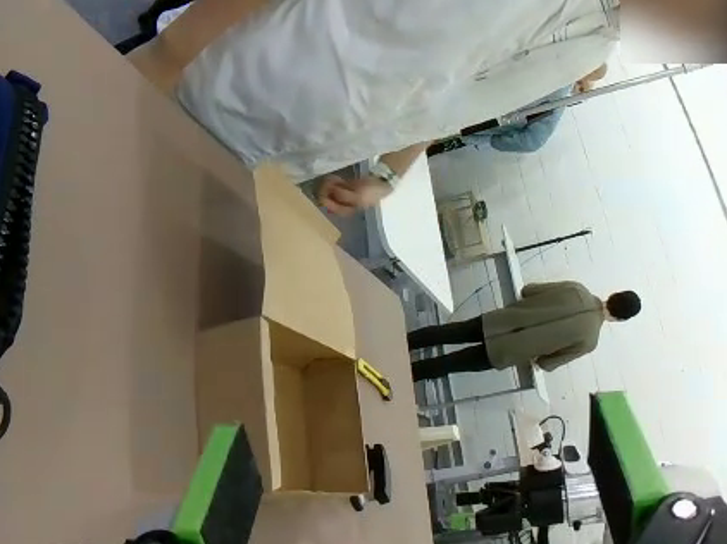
[request] So is point x=593, y=240 further from the camera than 9900 millimeters, would you say? Write 1 for yes and 0 for no.
[reply] 0
[request] What depth would a depth sensor at the camera report for point x=402, y=112? In millimetres, please. A rough figure will do.
[reply] 817 millimeters.
[request] Is the camera more than 1100 millimeters away from point x=321, y=226? Write 1 for yes and 0 for no.
[reply] 0
[request] What is the depth value of point x=622, y=334? In millimetres, please. A rough figure will do.
[reply] 4109 millimeters.
[request] Would you say point x=245, y=24 or point x=657, y=155 is farther from the camera?
[reply] Point x=657, y=155.
[request] Quick one: depth of point x=28, y=432? In millimetres, please. A rough figure will do.
[reply] 418 millimeters.
[request] Kindly provide the distance between point x=593, y=240 and point x=28, y=432. In millimetres, please. A rough figure will do.
[reply] 4437 millimeters.
